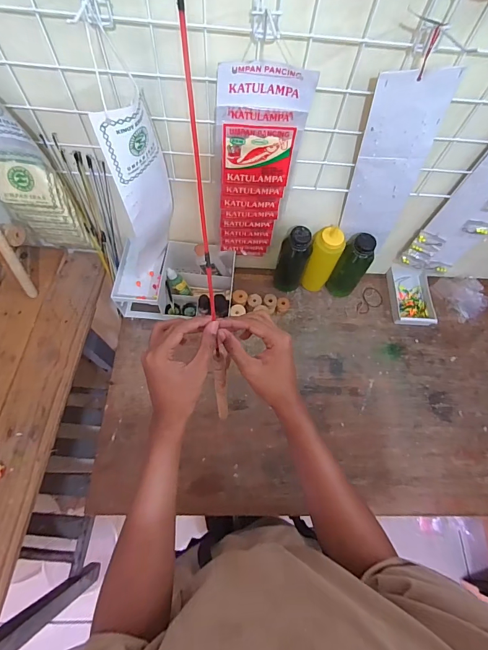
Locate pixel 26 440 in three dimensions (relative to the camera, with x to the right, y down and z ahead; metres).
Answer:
(-0.348, 0.179, 0.613)

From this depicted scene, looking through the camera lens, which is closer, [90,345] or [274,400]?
[274,400]

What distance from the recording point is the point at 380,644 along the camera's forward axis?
27.0 centimetres

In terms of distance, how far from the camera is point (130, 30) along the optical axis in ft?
1.204

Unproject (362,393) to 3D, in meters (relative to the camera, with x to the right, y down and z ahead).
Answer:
(0.244, 0.134, 0.746)

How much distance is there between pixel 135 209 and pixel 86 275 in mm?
274

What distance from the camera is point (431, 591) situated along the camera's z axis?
0.313 m

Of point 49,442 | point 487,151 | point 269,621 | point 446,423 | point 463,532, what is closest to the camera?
point 269,621

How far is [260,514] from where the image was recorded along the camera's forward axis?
0.675m

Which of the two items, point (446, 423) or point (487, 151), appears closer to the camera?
point (487, 151)

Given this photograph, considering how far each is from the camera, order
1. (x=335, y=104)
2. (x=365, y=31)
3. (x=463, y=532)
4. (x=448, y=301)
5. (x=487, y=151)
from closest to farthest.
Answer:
(x=365, y=31) → (x=335, y=104) → (x=487, y=151) → (x=448, y=301) → (x=463, y=532)

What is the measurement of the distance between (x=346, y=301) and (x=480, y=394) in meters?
0.332

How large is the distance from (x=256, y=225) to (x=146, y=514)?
467mm

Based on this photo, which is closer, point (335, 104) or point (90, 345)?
point (335, 104)

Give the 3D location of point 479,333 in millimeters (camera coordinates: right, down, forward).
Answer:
(535, 14, 801)

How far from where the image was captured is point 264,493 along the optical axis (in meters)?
0.685

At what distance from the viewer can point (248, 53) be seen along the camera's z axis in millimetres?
379

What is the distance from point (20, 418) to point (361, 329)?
68.1cm

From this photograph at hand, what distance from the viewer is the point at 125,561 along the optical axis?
1.309ft

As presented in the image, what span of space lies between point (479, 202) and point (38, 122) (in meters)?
0.685

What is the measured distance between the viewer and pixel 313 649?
281 mm

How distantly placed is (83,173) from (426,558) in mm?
1540

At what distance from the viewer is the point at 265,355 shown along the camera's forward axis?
433 millimetres
